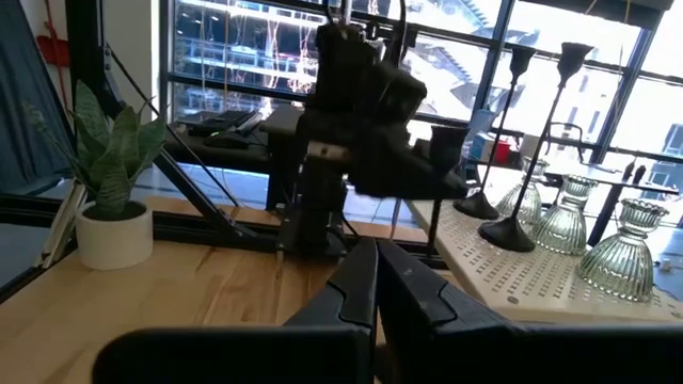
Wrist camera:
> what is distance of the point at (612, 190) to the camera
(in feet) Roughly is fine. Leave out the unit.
9
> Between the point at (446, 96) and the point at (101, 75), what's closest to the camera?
point at (101, 75)
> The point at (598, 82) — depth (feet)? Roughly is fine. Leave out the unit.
11
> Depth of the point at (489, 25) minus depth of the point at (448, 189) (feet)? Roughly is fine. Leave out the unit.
10
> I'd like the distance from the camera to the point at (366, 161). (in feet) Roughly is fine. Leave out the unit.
1
